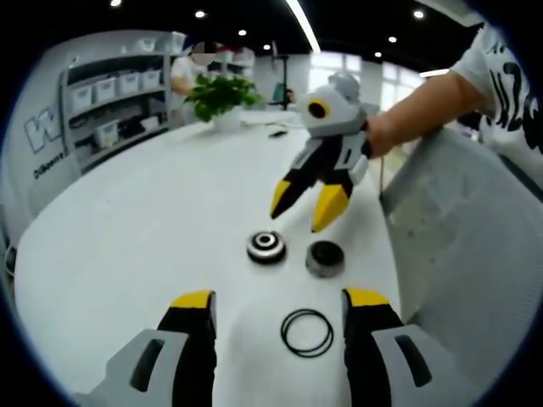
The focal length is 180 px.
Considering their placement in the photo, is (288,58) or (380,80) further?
(380,80)

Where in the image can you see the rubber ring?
(307,333)

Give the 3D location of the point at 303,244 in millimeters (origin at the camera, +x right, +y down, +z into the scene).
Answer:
(33, 44, 218)

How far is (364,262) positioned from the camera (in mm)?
191

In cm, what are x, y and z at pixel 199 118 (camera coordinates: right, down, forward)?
(-35.0, -41.5, 70.2)

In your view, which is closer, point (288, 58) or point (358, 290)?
point (358, 290)

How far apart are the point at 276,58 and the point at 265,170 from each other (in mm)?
2068

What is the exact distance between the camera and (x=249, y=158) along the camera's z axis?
0.462m

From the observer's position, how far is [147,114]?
1921 millimetres

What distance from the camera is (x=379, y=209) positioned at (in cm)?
28.2

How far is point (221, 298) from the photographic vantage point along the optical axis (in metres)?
0.154

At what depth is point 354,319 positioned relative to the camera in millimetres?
72

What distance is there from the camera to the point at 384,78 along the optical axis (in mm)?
3113

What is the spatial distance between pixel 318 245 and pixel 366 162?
0.352ft

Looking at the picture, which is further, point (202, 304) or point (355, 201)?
point (355, 201)

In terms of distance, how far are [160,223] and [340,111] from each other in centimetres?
29.7

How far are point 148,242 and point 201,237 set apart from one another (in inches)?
3.38

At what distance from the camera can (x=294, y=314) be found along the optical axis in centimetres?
14.4
